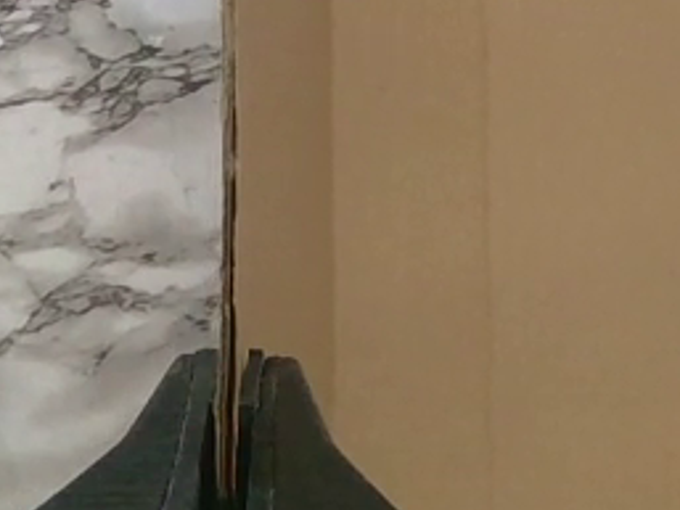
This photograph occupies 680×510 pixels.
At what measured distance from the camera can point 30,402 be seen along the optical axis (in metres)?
0.333

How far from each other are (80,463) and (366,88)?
0.158 meters

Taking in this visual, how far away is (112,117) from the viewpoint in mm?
350

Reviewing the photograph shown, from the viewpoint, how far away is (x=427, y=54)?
0.364 metres

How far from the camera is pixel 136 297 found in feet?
1.136

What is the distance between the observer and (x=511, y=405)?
14.51 inches

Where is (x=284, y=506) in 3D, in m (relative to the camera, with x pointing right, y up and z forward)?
(-0.005, -0.022, 0.089)

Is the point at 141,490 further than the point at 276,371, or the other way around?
the point at 276,371

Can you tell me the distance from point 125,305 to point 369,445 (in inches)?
3.75

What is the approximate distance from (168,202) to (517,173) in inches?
4.86

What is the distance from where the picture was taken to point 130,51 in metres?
0.354

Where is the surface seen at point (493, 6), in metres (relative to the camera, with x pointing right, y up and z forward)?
(0.054, 0.088, 0.370)

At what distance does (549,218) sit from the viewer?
14.76 inches

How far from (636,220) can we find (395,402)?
0.369 feet

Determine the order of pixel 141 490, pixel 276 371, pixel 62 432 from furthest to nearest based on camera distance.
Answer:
pixel 62 432, pixel 276 371, pixel 141 490

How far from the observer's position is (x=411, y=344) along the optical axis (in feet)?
1.183

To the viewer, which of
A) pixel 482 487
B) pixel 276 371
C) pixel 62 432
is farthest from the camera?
pixel 482 487

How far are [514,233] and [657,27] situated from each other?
0.097 meters

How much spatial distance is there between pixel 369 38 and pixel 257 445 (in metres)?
0.269

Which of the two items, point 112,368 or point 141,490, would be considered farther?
point 112,368

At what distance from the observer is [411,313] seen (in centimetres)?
36.1

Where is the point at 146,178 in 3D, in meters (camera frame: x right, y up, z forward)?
(-0.066, 0.026, 0.351)

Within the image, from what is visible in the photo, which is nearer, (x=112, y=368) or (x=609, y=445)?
(x=112, y=368)
